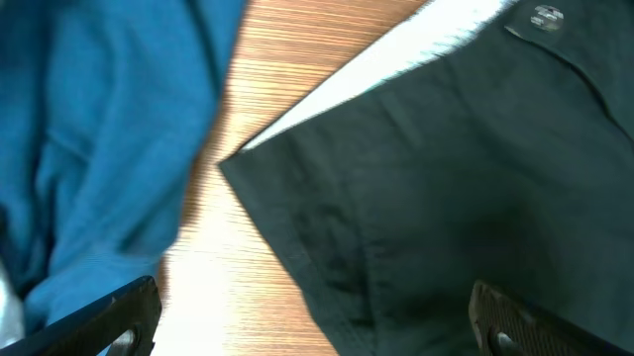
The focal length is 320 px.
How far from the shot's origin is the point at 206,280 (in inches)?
9.32

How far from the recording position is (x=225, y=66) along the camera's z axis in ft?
0.684

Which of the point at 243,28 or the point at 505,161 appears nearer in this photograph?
the point at 243,28

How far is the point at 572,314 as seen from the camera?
256 millimetres

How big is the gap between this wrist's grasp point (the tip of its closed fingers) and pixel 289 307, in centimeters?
16.6

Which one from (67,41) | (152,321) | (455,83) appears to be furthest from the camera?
(455,83)

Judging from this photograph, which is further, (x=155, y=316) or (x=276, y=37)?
(x=276, y=37)

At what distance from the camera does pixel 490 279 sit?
0.806ft

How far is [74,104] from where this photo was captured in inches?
7.35

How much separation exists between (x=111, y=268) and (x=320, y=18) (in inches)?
7.96

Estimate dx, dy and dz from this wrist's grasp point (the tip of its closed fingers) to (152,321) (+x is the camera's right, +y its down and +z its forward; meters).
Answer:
(-0.046, 0.007, -0.004)

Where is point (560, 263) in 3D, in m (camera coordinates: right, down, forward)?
(0.191, 0.067, 0.250)

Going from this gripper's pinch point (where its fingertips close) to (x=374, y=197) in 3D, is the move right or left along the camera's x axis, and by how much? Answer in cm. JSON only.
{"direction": "right", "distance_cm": 4.1}

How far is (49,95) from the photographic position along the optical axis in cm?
18.2

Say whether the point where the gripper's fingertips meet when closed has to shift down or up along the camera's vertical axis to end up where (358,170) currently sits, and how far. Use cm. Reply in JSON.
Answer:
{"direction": "up", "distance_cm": 3.9}

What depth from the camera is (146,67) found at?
0.190 meters

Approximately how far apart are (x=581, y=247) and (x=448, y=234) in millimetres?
111

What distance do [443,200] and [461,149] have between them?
0.038 metres

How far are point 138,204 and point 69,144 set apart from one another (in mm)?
56

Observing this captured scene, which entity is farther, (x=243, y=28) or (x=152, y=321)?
(x=243, y=28)

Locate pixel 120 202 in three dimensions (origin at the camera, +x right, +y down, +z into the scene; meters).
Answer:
(-0.116, 0.014, 0.187)

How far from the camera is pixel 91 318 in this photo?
0.221ft

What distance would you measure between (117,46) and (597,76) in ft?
1.058

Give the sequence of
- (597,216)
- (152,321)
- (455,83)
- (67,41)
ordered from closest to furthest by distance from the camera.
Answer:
(152,321), (67,41), (455,83), (597,216)

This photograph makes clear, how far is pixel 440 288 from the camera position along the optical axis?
24.1cm

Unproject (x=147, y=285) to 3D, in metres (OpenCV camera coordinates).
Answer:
(-0.047, 0.030, 0.088)

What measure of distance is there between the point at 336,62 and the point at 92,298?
0.706ft
